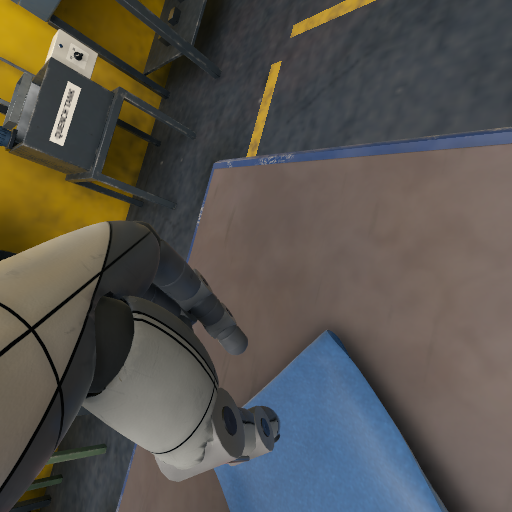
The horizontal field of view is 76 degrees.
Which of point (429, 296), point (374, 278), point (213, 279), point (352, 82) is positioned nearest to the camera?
point (429, 296)

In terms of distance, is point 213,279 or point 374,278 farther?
point 213,279

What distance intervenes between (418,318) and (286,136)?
1.416m

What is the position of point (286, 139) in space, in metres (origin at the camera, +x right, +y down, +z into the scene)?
(0.137, -0.524, 1.478)

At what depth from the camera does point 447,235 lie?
18.8 centimetres

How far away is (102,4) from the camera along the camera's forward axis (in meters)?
2.187

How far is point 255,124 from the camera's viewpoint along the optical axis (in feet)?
5.442

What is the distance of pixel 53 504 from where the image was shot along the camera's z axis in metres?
2.228

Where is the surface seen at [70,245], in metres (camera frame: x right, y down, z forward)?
(-0.050, -0.003, 0.089)

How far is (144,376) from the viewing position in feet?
0.263

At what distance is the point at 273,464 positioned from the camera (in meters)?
0.226

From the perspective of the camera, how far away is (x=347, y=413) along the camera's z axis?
195 millimetres

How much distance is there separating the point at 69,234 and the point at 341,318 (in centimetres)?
17.4

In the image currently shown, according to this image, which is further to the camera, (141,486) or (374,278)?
(141,486)

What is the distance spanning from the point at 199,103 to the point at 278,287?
213.8 cm

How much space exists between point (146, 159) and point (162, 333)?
103.77 inches

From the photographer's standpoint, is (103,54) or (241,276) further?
(103,54)

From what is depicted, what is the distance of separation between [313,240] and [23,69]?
2.442 meters

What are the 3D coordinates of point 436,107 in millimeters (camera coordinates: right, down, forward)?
(570, -469, 1038)

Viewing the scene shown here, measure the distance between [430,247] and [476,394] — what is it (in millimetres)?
80

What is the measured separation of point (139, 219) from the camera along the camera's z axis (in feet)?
7.634

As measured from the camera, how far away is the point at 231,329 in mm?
190

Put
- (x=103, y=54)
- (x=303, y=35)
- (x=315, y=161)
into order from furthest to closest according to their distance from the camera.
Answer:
(x=103, y=54)
(x=303, y=35)
(x=315, y=161)
